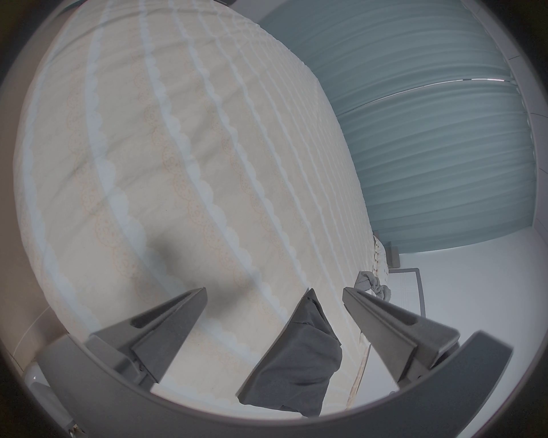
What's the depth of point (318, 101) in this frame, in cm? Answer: 62 cm
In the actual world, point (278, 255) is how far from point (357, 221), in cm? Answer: 68 cm
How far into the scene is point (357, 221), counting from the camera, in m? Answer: 0.73 m
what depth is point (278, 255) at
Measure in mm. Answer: 215 mm
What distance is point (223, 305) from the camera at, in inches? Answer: 5 in
